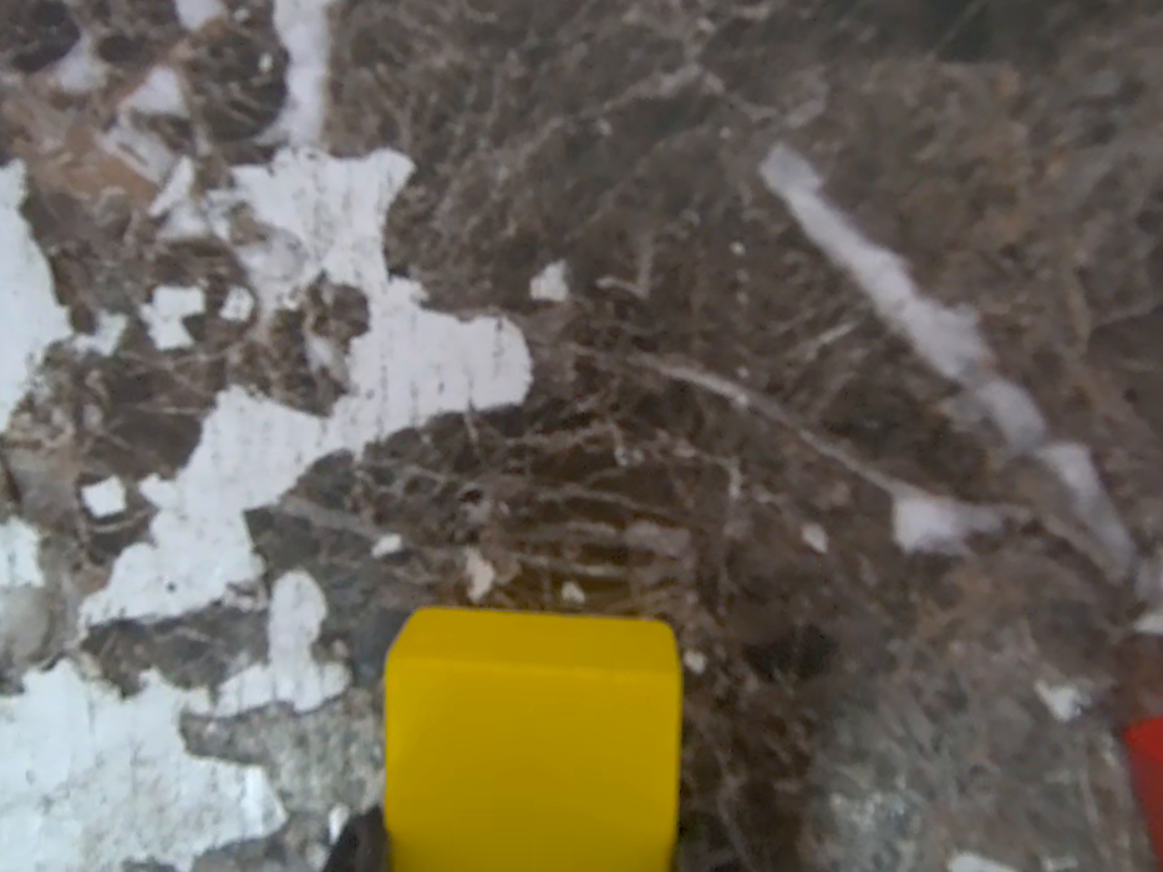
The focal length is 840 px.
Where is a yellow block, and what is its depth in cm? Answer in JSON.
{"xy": [529, 704], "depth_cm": 7.9}
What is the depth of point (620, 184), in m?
0.094
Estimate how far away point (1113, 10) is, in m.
0.088
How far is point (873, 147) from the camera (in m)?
0.091
